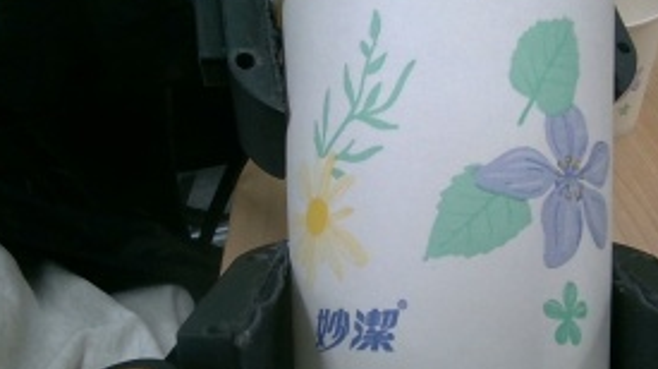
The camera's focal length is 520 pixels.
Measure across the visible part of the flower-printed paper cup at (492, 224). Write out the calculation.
Physical size ≈ 4.8 cm
Opposite edges: (290, 224), (608, 224)
Size in pixels = 608 − 290 = 318 px
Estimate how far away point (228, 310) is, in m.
0.070
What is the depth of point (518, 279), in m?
0.069
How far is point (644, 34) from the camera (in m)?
0.282
